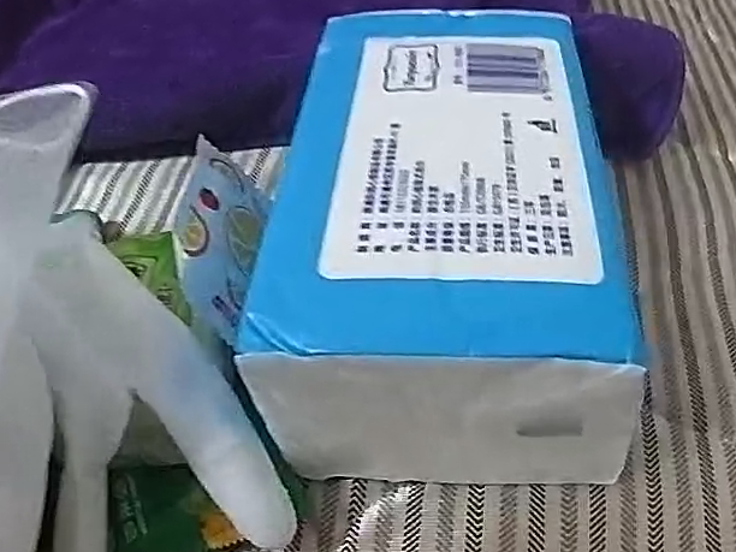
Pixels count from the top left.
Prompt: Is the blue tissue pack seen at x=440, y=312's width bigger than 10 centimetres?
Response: no

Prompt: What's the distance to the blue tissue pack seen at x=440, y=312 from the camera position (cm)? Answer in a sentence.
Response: In this image, the depth of the blue tissue pack seen at x=440, y=312 is roughly 15.1 centimetres.

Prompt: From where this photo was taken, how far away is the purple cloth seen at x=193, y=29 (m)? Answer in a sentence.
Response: The camera is separated from the purple cloth seen at x=193, y=29 by 0.363 metres.

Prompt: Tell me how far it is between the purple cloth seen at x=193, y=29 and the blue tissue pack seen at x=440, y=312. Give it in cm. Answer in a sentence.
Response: Measured point to point, the purple cloth seen at x=193, y=29 and the blue tissue pack seen at x=440, y=312 are 29.4 centimetres apart.

